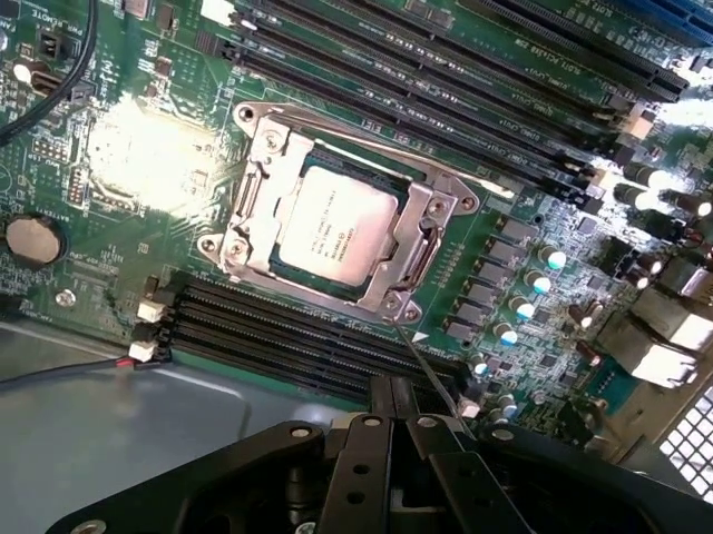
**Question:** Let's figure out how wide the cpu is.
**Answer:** 0.039 metres.

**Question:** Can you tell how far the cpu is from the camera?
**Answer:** 0.175 metres.

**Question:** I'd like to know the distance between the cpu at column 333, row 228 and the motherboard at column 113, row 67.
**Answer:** 0.099 metres.

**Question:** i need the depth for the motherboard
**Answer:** 0.156 metres.

